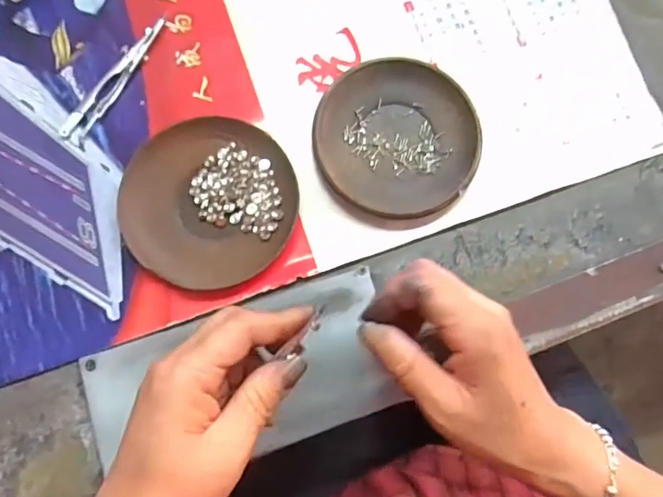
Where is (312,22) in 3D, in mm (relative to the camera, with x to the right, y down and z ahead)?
(-14, -169, 373)

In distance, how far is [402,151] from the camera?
0.351 m

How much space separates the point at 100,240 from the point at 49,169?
2.50 inches

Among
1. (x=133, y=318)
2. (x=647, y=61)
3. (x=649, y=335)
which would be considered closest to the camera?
(x=133, y=318)

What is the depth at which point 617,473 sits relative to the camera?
25.3 centimetres

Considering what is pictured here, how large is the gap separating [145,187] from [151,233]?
0.033 m

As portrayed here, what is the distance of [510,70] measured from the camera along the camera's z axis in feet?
1.219

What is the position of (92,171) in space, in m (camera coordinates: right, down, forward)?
(-0.166, -0.054, 0.351)

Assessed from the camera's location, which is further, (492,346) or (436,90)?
(436,90)

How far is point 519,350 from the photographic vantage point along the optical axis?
245 mm

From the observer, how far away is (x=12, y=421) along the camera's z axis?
326mm

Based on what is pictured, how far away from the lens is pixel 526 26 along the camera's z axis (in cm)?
37.5

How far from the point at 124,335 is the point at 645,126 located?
0.398m

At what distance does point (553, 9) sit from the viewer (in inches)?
14.90

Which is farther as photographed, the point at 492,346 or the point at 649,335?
the point at 649,335

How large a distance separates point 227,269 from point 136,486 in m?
0.147

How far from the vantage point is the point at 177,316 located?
33.3 cm

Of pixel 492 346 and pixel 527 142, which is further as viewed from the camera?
pixel 527 142

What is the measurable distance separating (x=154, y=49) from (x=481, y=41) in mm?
242

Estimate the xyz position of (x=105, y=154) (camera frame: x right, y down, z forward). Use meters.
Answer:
(-0.158, -0.065, 0.353)

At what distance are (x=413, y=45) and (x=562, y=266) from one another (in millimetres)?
196

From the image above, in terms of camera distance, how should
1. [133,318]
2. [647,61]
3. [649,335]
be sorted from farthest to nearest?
[649,335]
[647,61]
[133,318]

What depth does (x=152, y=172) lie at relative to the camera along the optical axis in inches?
13.43
